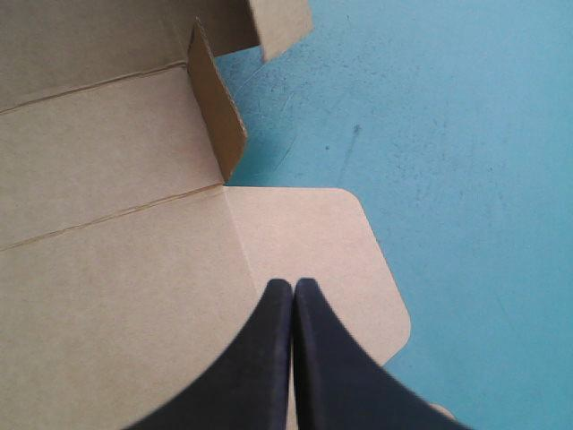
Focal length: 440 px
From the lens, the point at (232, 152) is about 34 cm away.
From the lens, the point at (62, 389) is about 29 cm away.
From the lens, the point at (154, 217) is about 35 cm away.
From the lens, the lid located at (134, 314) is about 32 cm away.
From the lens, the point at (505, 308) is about 37 cm away.
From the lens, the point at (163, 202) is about 36 cm away.
